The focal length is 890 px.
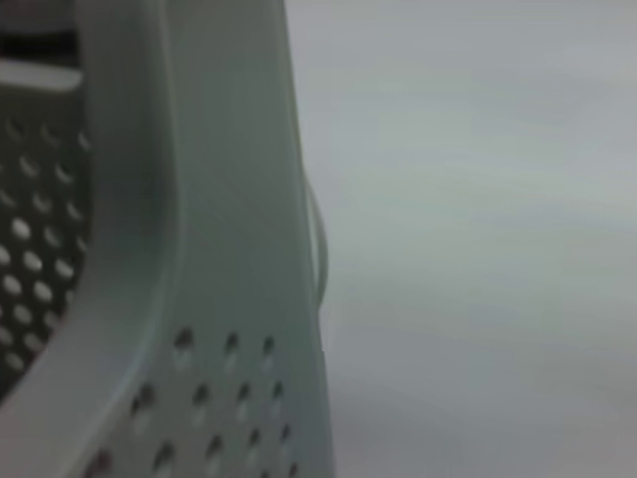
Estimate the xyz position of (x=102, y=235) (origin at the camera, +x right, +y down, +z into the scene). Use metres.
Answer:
(-0.021, 0.000, 0.087)

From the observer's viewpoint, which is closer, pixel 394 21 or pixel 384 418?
pixel 384 418

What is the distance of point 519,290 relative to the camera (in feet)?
1.054

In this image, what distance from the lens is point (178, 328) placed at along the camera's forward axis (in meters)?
0.107

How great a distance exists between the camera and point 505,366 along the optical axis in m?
0.292

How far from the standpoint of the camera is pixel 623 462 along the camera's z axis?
25.6 cm

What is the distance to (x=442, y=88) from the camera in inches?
17.84

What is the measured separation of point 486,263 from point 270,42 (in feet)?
0.747

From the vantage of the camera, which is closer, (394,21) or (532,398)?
(532,398)

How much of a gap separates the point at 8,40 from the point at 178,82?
0.171 meters

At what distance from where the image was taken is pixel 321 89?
46.5 cm

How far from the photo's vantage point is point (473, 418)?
27.6 centimetres

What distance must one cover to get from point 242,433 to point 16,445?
58 millimetres

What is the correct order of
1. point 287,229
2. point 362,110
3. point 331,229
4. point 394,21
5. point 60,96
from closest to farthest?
point 287,229 < point 60,96 < point 331,229 < point 362,110 < point 394,21

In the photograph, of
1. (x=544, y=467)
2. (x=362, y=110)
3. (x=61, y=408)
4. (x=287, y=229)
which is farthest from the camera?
(x=362, y=110)

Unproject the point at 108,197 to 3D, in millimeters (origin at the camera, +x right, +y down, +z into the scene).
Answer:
(-20, -4, 86)

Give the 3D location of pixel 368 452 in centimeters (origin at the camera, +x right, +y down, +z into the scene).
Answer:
(1.5, 6.5, 27.0)

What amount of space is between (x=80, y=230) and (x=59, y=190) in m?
0.012

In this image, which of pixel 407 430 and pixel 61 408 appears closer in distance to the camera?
pixel 61 408

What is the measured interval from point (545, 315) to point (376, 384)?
0.218ft

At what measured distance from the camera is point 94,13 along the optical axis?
7.9 cm

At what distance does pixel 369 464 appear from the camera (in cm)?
26.7

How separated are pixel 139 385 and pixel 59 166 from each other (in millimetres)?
136
